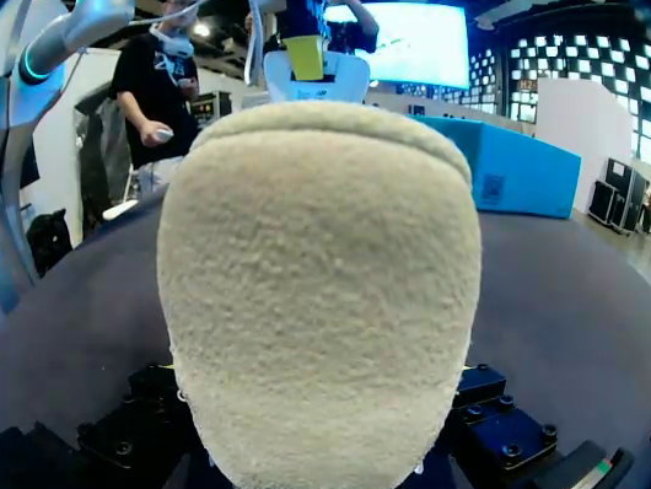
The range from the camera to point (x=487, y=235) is 11.3 inches.
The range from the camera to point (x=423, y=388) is 2.0 inches.
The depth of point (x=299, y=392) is 1.8 inches.
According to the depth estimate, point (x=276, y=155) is 1.7 inches from the camera.
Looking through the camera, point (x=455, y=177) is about 1.9 inches away.
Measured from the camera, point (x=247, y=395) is 1.9 inches away.
